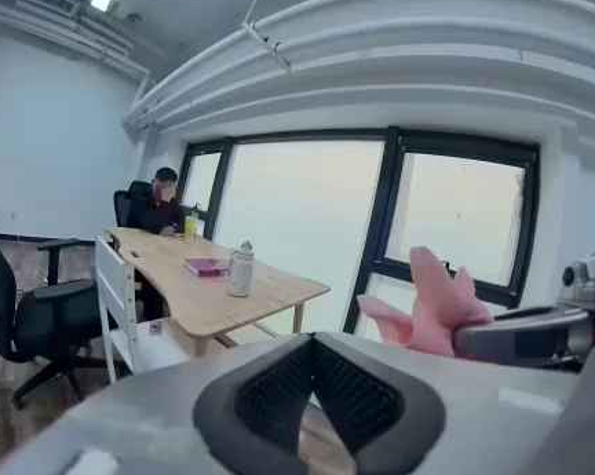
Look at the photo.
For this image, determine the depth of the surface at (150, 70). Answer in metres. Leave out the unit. 2.14
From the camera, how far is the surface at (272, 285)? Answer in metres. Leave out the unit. 0.92
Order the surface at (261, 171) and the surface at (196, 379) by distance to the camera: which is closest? surface at (196, 379)
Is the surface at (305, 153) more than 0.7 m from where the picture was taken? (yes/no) yes
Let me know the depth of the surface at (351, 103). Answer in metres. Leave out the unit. 1.05
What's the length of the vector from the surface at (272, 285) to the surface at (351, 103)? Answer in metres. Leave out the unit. 1.09
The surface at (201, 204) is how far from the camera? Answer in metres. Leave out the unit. 2.32
